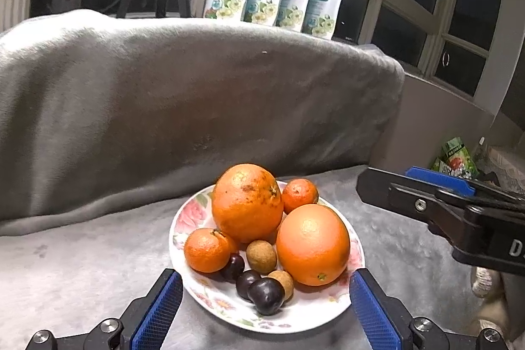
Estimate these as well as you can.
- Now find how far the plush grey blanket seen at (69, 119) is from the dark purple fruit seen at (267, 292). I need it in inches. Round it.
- It's about 9in.
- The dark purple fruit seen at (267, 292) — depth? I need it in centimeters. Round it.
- Looks like 18cm.
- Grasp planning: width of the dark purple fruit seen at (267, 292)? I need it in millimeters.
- Close to 24mm.
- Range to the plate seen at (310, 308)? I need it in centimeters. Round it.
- It's about 20cm away.
